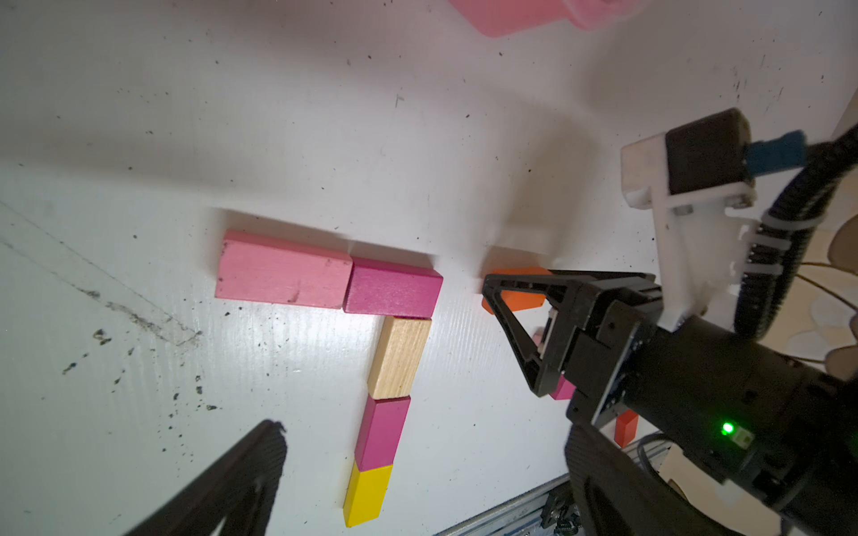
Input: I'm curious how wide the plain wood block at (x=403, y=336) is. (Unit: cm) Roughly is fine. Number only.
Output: 3
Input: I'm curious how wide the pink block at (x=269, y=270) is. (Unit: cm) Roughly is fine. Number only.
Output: 3
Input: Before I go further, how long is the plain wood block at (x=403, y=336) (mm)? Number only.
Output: 59
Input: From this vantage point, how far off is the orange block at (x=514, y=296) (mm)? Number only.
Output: 232
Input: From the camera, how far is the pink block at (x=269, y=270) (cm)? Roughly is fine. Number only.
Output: 15
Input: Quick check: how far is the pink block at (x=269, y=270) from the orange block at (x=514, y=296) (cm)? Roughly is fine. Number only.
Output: 17
